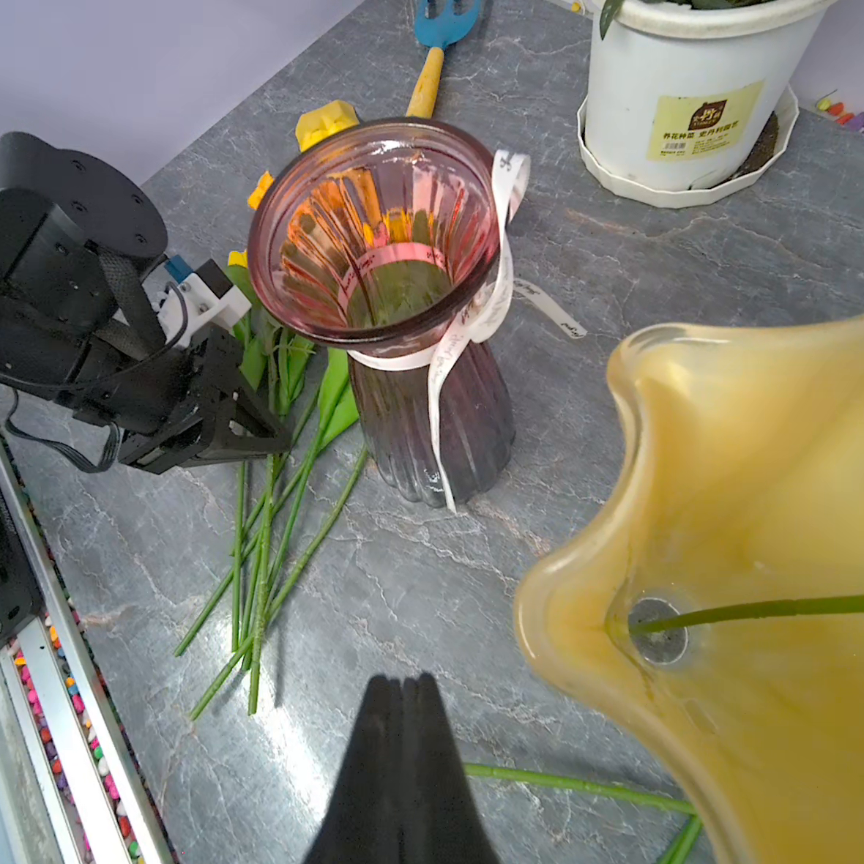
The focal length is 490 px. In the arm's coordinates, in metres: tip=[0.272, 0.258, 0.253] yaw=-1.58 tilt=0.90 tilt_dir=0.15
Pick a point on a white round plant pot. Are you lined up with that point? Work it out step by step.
White round plant pot: pixel (690, 71)
Going straight down, the gripper lands at: (471, 679)
Offset right in the image ≈ 0.163 m
Offset up in the image ≈ 0.330 m
Image right, in the arm's axes = (cos(yaw), sin(yaw)) = (cos(-1.58), sin(-1.58)) = (-0.009, -1.000)
Image up, in the arm's axes = (-sin(yaw), cos(yaw)) = (1.000, -0.009)
Move = offset right × image right + offset up × image up = 0.163 × (-0.009, -1.000) + 0.330 × (1.000, -0.009) = (0.329, -0.166) m
Target = tip + move = (0.272, 0.258) + (0.329, -0.166) = (0.601, 0.092) m
Distance to move = √(0.329² + (-0.166)²) = 0.369 m
Lined up (within 0.02 m)? 0.369 ≥ 0.02, so no
